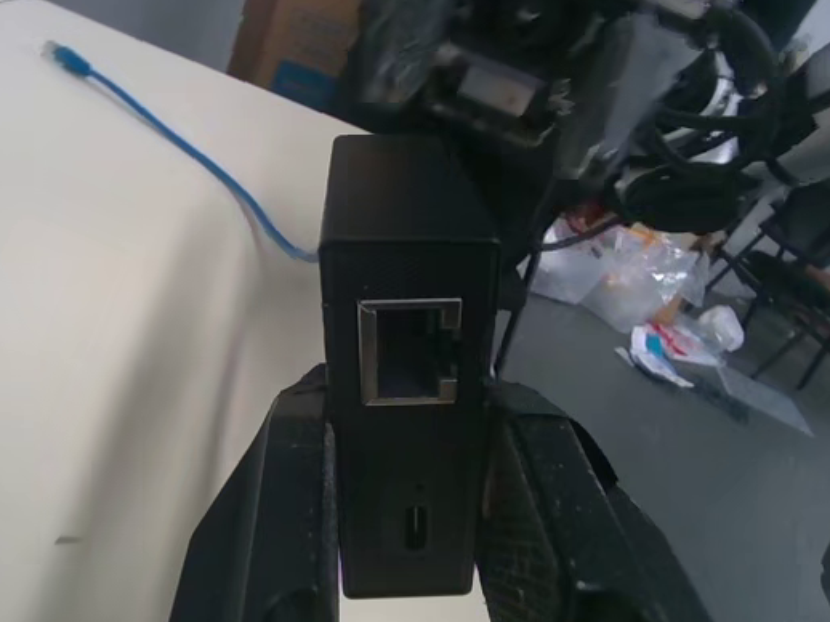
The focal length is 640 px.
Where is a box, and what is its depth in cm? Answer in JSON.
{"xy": [404, 255], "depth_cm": 7.6}
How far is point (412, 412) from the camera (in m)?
0.08
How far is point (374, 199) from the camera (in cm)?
8.8
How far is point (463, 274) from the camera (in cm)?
7.6
